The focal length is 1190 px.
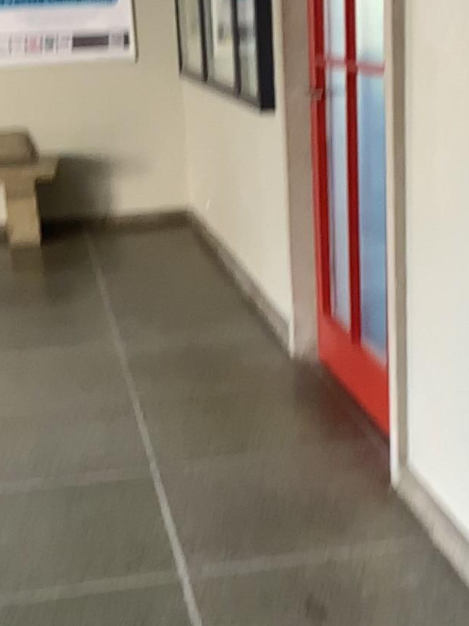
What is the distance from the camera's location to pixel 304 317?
4.31m

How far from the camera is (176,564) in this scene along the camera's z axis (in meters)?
2.94

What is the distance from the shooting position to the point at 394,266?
9.99 feet

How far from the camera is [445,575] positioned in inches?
111

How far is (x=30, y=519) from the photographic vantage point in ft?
10.6

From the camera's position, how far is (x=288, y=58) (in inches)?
161

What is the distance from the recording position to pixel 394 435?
10.5 ft

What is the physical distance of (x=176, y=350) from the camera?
4.63 m
